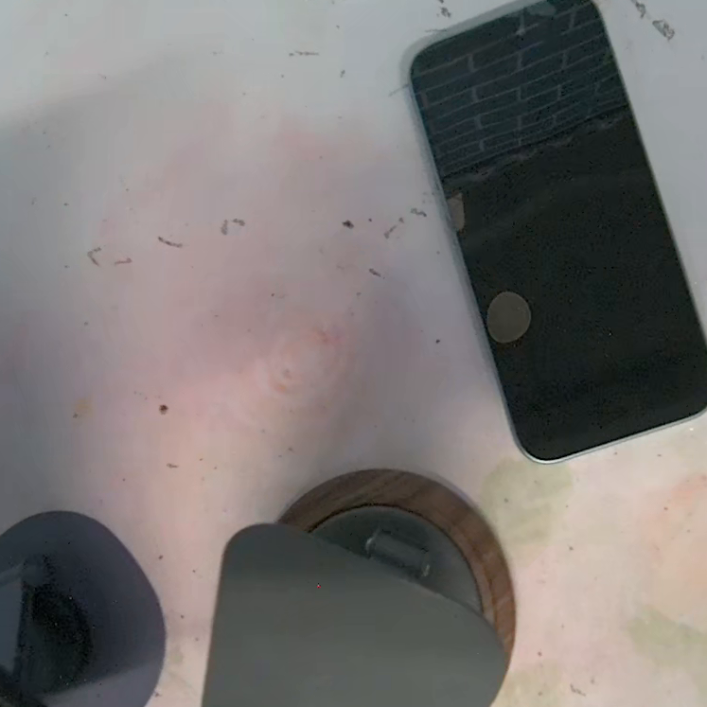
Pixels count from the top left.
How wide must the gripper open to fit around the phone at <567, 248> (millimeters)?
That'd be about 71 mm.
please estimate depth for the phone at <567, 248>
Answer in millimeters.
About 223 mm.
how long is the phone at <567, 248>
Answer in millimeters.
My estimate is 147 mm.
